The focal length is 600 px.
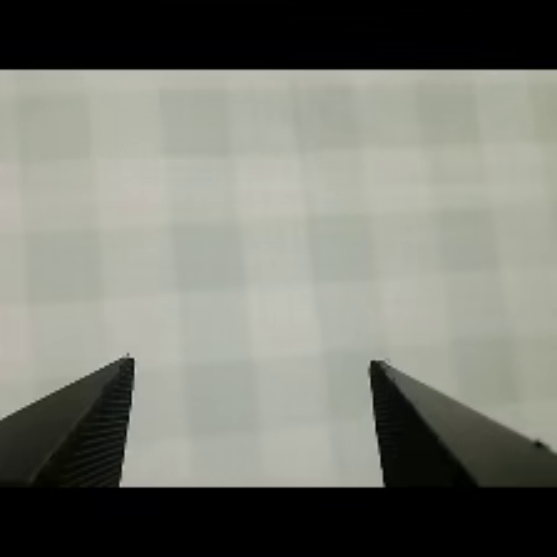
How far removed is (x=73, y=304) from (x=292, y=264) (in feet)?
0.399

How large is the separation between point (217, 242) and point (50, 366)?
0.111m

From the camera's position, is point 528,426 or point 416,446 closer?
point 416,446

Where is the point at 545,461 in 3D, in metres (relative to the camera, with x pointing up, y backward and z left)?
(-0.023, -0.079, -0.038)

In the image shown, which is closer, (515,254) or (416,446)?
(416,446)

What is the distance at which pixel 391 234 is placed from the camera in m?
0.351

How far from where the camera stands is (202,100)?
0.345m

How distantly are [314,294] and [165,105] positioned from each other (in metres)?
0.137

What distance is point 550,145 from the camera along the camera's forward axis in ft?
1.231

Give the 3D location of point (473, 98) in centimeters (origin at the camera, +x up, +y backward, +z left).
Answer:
(11.9, -37.2, -13.3)

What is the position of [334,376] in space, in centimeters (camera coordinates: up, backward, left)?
(-5.0, -33.5, -4.2)

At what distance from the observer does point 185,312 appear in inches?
12.84

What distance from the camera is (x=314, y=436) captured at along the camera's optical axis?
1.080ft

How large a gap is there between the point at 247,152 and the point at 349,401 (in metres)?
0.153

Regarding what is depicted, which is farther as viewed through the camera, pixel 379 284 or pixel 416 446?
pixel 379 284

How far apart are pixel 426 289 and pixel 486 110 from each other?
0.400ft

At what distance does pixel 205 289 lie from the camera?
1.080 feet

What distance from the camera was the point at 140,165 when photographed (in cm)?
33.4

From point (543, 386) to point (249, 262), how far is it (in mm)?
188

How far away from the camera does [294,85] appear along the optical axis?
355 millimetres

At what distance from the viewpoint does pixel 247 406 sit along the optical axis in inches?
12.81
